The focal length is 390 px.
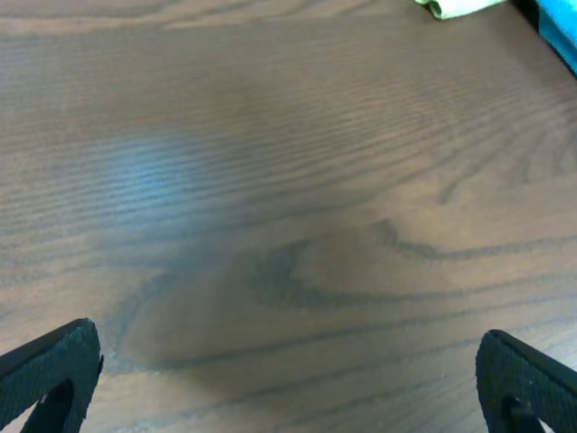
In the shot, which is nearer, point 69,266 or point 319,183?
point 69,266

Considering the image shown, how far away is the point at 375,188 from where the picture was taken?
0.837 feet

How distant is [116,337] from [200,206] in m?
0.082

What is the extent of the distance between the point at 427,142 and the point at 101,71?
0.227m

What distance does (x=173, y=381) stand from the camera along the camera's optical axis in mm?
186

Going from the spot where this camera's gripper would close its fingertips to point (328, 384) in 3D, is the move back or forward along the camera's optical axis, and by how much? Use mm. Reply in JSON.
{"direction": "forward", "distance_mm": 105}

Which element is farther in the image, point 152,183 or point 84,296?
point 152,183

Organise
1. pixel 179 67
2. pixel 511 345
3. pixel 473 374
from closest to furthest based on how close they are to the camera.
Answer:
1. pixel 511 345
2. pixel 473 374
3. pixel 179 67

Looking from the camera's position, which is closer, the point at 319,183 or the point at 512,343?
the point at 512,343

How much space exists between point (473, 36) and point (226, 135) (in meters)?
0.245

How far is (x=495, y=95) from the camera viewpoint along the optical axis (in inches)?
12.41

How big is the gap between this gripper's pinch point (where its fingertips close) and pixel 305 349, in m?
0.116

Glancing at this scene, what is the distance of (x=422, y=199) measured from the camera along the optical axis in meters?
0.259

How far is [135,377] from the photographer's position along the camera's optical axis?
0.604 ft

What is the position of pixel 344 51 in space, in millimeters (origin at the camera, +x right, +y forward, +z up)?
(43, 301, 128)

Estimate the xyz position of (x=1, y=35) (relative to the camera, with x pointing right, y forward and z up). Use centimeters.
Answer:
(-18.5, 24.8, 11.7)

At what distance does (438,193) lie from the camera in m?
0.263

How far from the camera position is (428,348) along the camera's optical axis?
218 millimetres

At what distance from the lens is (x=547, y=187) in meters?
0.286

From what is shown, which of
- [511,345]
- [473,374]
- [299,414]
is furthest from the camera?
[473,374]

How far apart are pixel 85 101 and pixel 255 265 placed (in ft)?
0.483

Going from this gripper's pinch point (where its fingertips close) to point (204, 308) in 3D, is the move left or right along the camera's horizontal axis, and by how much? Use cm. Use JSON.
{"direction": "left", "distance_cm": 4.3}

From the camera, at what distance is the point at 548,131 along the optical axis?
0.310 meters

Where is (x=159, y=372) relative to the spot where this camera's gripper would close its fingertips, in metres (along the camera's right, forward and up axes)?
(-0.061, 0.092, -0.040)

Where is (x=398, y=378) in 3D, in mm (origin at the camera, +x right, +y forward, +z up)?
(59, 208, -86)

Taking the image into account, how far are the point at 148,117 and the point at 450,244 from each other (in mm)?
207

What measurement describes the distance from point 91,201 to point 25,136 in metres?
0.058
